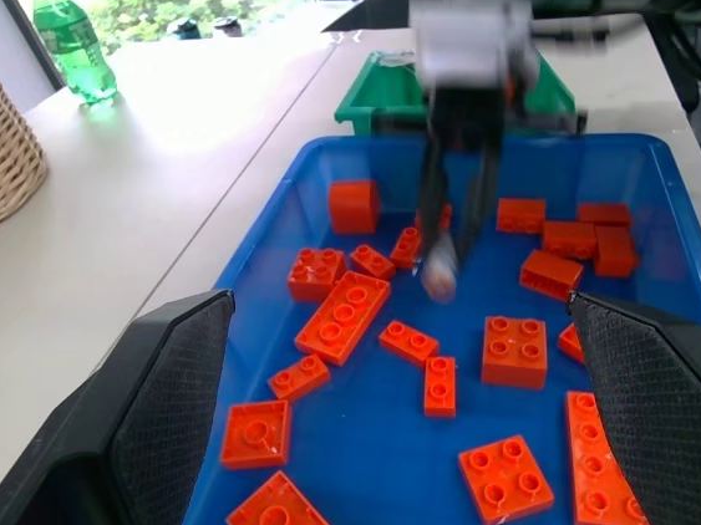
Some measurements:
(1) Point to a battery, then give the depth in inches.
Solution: battery not visible
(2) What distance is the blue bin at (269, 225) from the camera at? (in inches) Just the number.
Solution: 11.1
